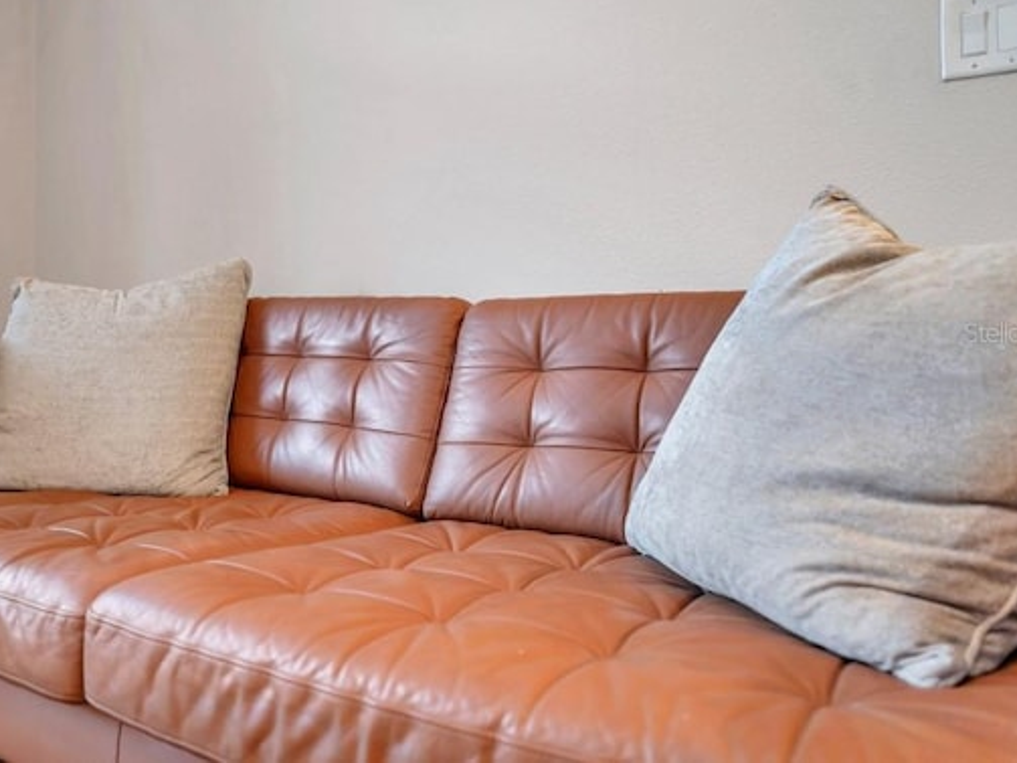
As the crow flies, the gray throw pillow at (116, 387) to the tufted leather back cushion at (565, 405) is 0.90 meters.
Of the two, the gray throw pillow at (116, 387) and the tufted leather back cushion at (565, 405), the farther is the gray throw pillow.
